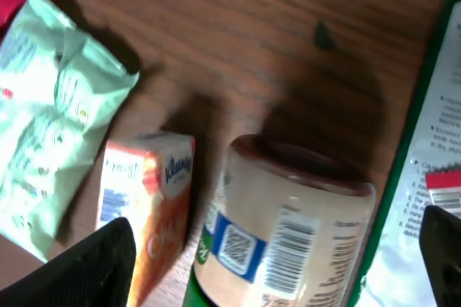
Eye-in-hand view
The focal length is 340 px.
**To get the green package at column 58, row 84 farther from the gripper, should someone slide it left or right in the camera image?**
left

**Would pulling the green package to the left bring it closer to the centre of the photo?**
no

